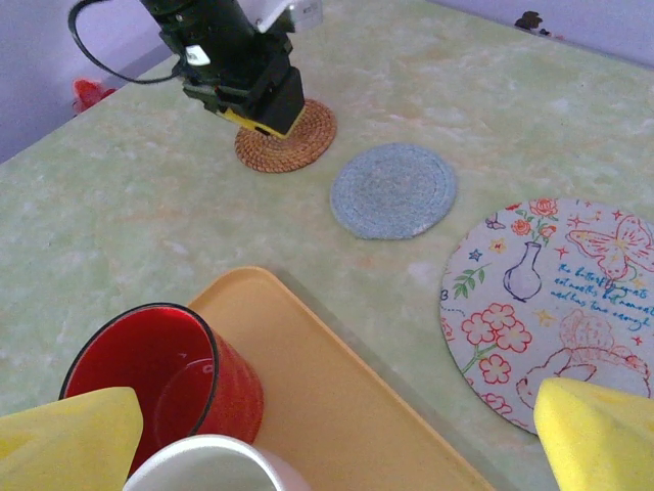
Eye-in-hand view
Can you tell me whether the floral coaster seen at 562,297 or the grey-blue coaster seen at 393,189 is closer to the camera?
The floral coaster
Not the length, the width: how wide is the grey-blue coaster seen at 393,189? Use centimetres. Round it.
11 cm
